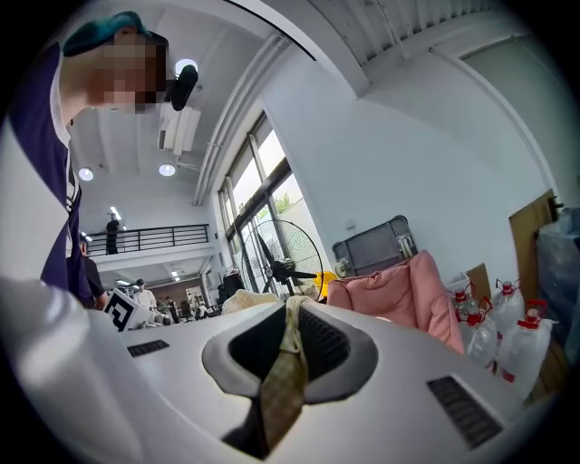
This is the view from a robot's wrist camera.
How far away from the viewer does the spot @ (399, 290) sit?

The camera is 1.9 ft from the spot @ (399, 290).

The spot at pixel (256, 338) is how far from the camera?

The spot at pixel (256, 338) sits about 0.2 ft away.

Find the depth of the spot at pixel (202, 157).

That's 12.4 ft.

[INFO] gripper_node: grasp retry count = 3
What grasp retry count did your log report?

The log reported a grasp retry count of 3.

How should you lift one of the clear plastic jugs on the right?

By its red handle, keeping it upright.

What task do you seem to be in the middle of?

I seem to be handling a strip of patterned cloth, perhaps a necktie, on a pale surface.

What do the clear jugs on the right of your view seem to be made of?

They seem to be made of clear plastic.

